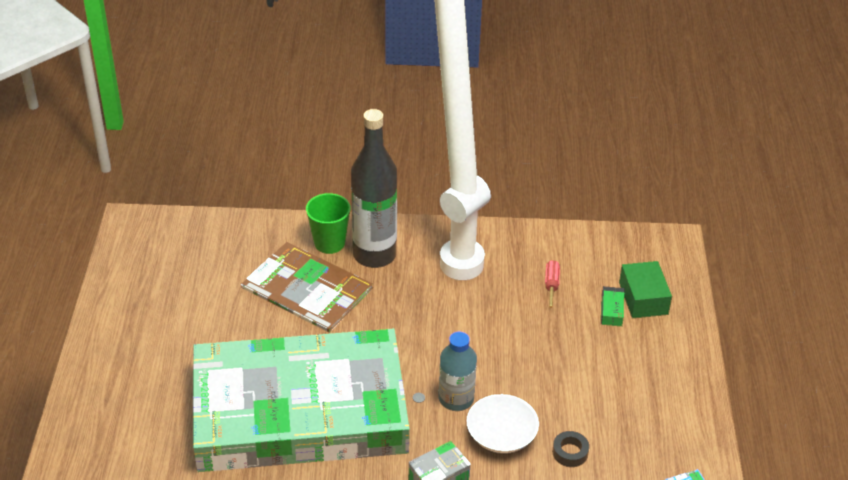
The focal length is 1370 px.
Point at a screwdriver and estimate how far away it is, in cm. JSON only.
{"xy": [552, 278], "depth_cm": 229.9}
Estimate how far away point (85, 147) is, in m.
3.860
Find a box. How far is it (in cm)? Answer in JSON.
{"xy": [612, 306], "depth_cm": 225.2}
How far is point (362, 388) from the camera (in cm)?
206.7
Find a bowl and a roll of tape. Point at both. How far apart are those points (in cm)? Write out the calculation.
Bowl: pixel (502, 423), depth ≈ 209.3 cm
Roll of tape: pixel (569, 457), depth ≈ 202.9 cm
Difference in the image plane ≈ 10.4 cm
Depth difference = 209.3 − 202.9 = 6.4 cm
Straight-line distance = √(difference in the image plane² + depth difference²) = √(10.4² + 6.4²) = 12.2 cm
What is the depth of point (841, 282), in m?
3.517
